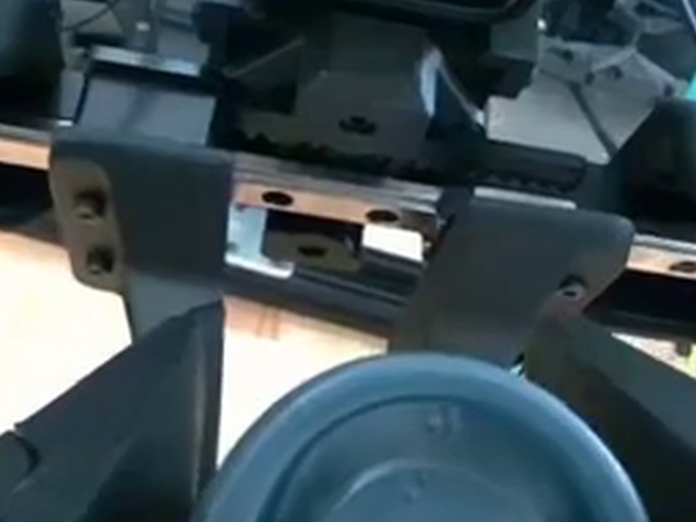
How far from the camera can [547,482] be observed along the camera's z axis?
7.9 cm

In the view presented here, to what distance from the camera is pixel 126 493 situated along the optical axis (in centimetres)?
7.3

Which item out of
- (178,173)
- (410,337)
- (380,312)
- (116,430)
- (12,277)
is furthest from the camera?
(380,312)

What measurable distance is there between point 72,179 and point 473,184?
0.069m

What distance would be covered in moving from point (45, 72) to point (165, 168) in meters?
0.029

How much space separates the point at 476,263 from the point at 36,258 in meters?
0.407

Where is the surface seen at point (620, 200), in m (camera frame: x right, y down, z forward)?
(0.049, -0.011, 0.162)

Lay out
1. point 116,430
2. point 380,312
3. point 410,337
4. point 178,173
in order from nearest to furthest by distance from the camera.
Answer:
point 116,430 → point 178,173 → point 410,337 → point 380,312

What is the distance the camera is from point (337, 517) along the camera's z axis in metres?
0.078

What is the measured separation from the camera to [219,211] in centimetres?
13.9

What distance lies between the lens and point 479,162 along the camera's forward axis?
0.157m

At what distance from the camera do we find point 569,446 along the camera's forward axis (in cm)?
7.9

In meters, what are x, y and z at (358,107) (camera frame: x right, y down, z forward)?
(0.002, -0.025, 0.146)

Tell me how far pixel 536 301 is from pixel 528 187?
0.022 meters

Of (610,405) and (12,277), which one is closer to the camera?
(610,405)

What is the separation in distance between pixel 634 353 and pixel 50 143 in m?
0.100

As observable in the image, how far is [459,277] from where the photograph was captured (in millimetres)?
146

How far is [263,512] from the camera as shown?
0.250 feet

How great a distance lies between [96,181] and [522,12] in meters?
0.073

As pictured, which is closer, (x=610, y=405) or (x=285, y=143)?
(x=610, y=405)

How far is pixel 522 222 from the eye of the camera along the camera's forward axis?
0.460 ft

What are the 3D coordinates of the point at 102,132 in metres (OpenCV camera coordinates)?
(-0.038, -0.020, 0.135)

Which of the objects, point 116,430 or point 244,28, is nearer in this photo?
point 116,430
